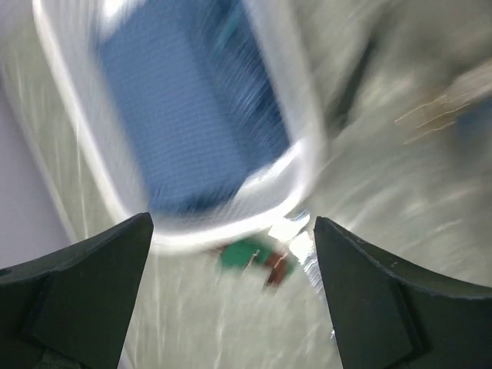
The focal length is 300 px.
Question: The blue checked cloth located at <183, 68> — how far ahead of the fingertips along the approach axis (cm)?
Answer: About 22.3 centimeters along the axis.

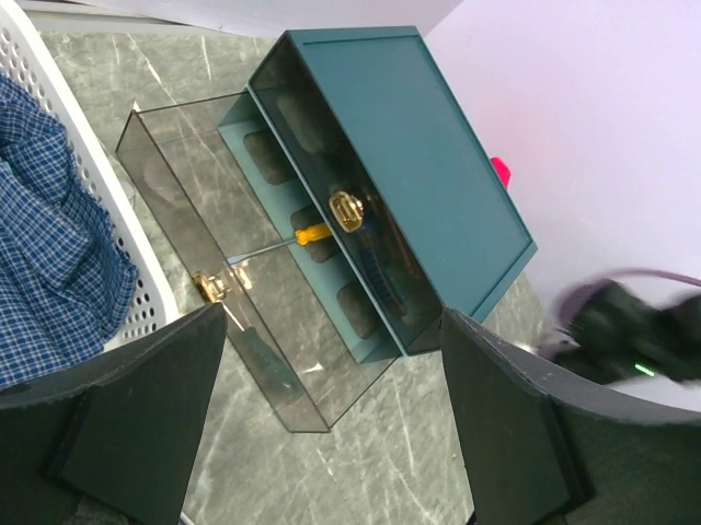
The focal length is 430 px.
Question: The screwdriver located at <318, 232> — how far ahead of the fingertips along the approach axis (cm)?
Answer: About 27.6 centimeters along the axis.

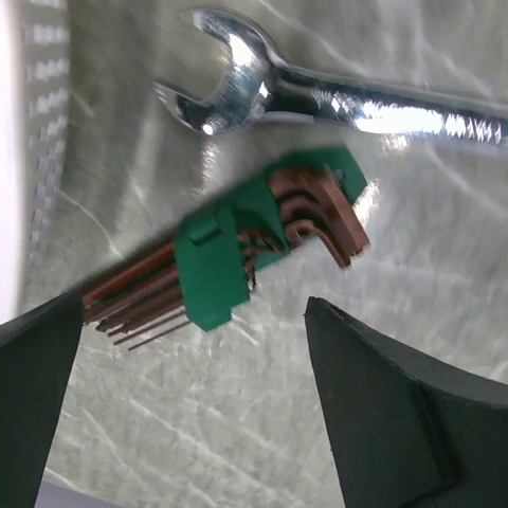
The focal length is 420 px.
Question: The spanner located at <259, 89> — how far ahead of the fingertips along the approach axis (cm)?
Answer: About 8.1 centimeters along the axis.

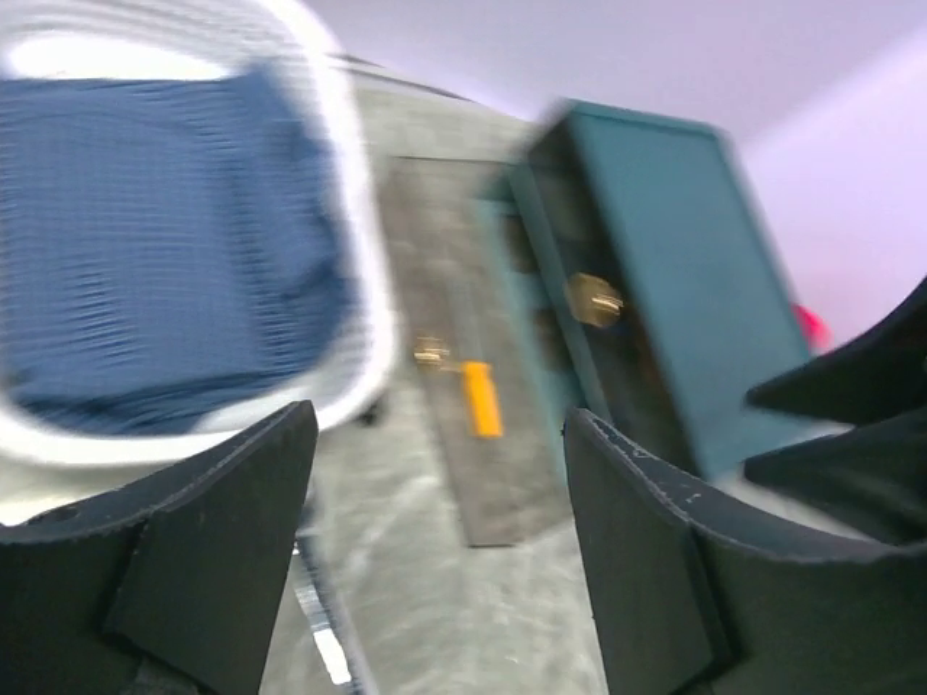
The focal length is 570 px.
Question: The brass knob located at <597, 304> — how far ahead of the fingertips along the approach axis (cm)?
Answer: About 23.9 centimeters along the axis.

